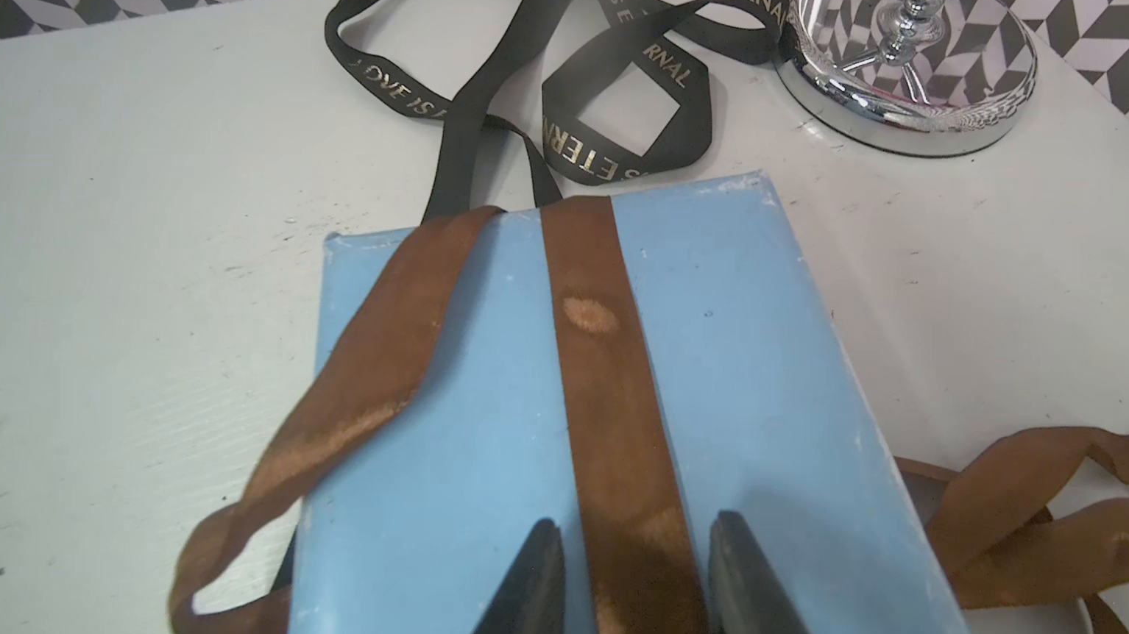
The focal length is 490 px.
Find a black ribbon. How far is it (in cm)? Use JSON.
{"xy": [578, 152], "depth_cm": 25.4}
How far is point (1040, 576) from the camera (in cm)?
15.7
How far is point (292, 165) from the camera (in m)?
0.265
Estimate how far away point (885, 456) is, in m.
0.103
